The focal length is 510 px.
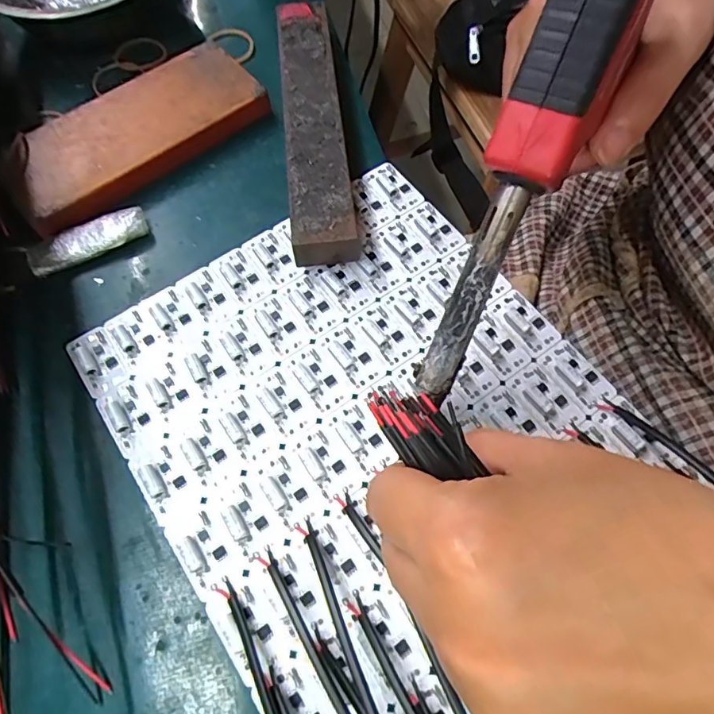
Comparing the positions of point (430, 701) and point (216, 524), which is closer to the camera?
point (430, 701)

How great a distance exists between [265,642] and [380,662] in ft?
0.15

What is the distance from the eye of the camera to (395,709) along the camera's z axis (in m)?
0.19

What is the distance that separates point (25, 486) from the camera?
225 millimetres

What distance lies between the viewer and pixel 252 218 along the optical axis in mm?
283

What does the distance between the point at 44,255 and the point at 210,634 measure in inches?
7.95

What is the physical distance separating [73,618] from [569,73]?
0.883 ft

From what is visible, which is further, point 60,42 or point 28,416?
point 60,42

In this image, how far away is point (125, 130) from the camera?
0.932ft

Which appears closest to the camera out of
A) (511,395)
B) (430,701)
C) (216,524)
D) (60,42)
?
(430,701)

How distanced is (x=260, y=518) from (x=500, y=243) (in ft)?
0.48

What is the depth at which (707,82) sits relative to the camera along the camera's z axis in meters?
0.21

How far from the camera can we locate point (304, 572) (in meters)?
0.21

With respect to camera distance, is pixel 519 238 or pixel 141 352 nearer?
pixel 141 352

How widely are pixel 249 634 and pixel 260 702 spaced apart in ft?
0.07

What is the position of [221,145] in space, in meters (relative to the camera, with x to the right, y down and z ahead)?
(-0.080, -0.124, 0.300)

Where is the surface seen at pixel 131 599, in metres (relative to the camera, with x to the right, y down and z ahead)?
(-0.091, 0.097, 0.207)

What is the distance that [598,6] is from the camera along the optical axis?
16.0 centimetres

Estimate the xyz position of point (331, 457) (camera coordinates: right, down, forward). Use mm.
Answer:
(-11, 44, 227)

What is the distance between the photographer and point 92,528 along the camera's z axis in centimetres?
22.0

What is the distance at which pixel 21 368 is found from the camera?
0.24m

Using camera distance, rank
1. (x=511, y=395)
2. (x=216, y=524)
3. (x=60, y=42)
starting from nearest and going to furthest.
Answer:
(x=216, y=524)
(x=511, y=395)
(x=60, y=42)

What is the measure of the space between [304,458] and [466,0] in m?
0.65
